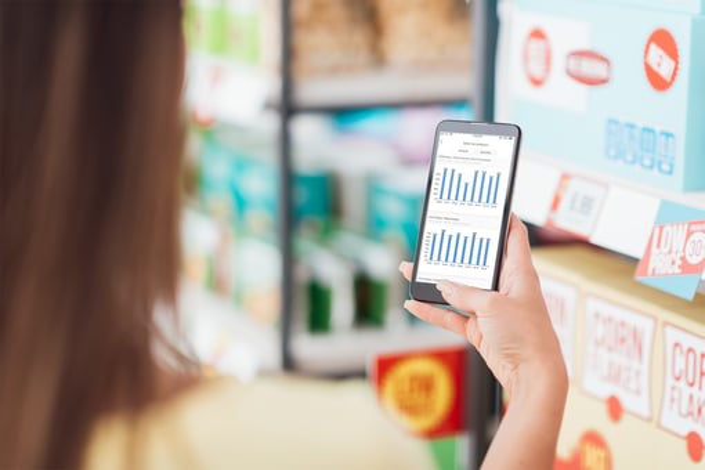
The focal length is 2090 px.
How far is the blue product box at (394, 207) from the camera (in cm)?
313.3
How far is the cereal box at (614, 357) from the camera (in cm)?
164.3
